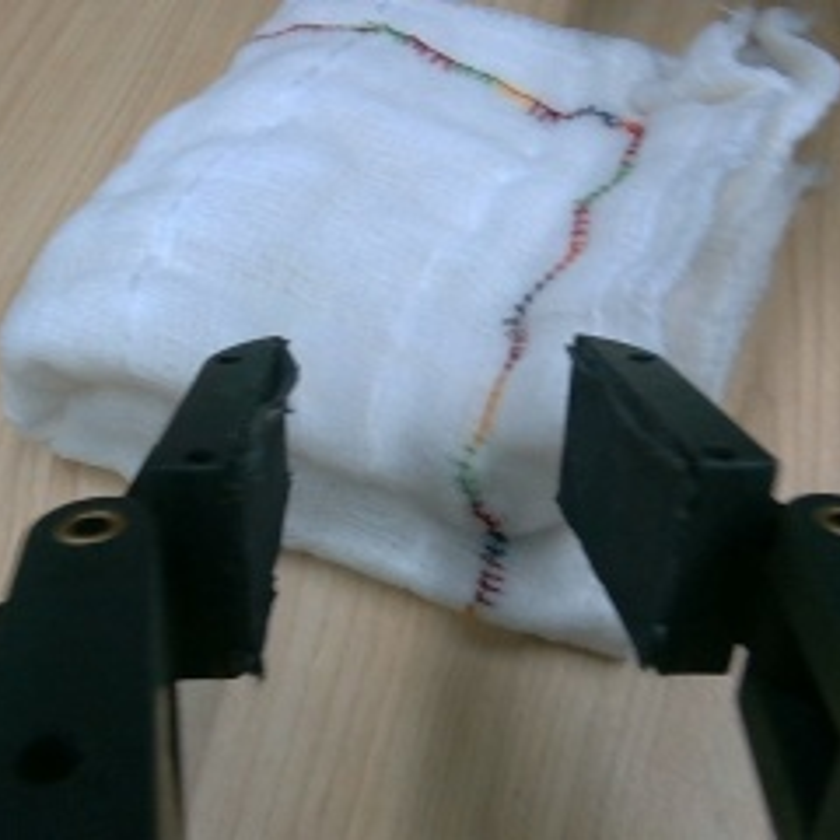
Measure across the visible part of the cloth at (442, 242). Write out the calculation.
True size ≈ 12.8 cm
Endpoints: (152, 131), (734, 355)
Apparent size = √((734 - 152)² + (355 - 131)²) = 624 px
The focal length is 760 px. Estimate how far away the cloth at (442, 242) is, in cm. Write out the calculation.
Depth = focal length · true size / apparent size = 760 · 12.8 / 624 = 15.6 cm
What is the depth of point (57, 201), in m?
0.205
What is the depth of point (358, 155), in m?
0.154
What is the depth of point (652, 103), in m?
0.167
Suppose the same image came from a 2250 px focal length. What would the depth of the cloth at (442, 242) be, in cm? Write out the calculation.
Depth = focal length · true size / apparent size = 2250 · 12.8 / 624 = 46.2 cm
